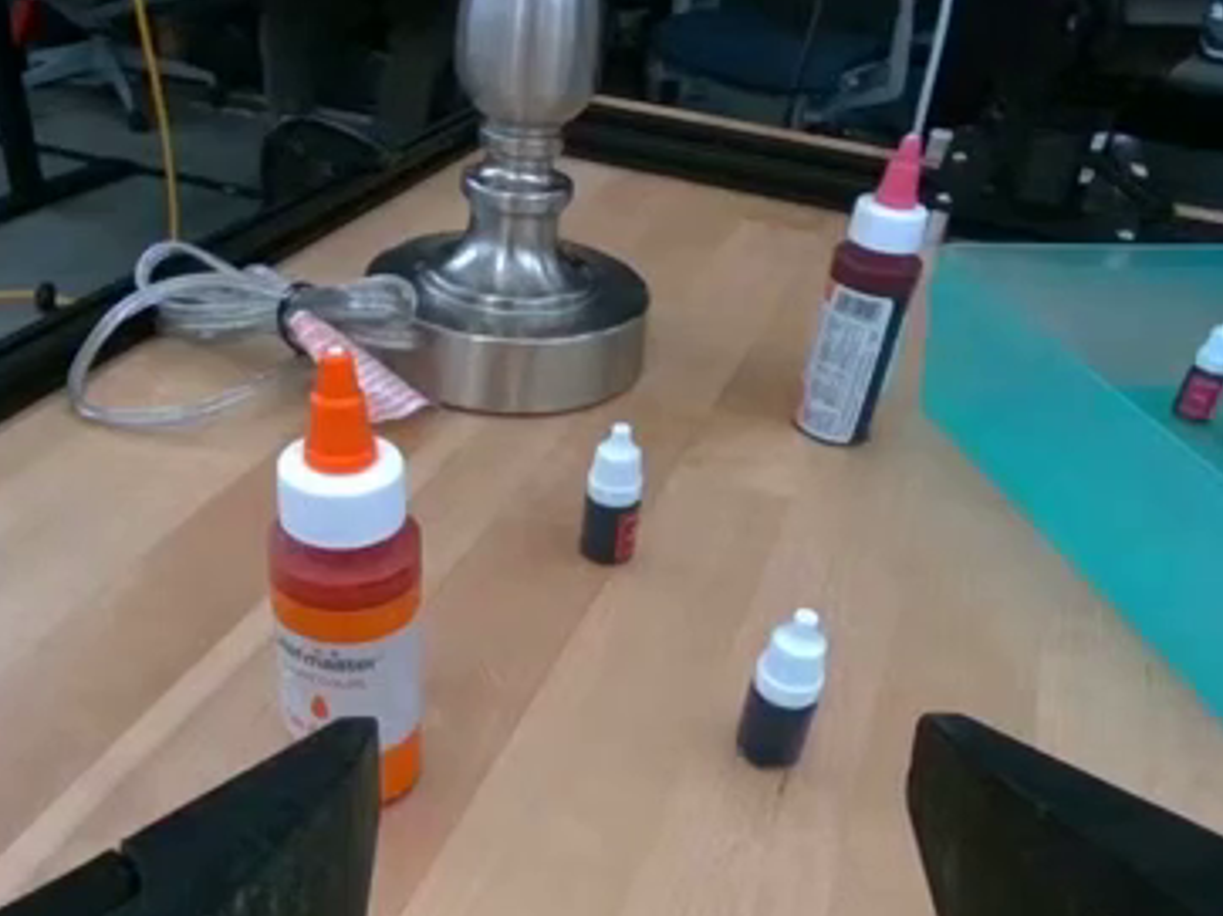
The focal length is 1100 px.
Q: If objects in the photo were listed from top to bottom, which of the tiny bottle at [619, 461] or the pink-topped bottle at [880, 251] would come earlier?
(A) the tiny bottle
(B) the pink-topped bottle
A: (B) the pink-topped bottle
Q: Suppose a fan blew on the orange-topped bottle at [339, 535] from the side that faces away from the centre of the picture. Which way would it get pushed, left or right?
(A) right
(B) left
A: (A) right
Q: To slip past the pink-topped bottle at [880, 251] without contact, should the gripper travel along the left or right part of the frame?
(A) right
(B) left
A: (B) left
